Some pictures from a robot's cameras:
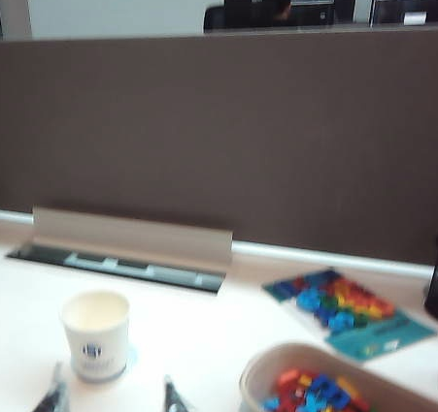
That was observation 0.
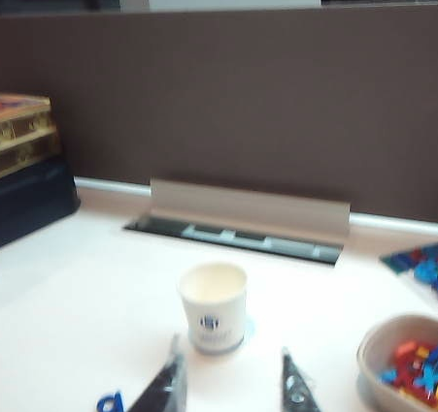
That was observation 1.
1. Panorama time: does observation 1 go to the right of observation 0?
no
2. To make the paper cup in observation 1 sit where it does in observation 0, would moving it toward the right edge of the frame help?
no
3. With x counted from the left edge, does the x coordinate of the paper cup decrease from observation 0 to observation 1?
no
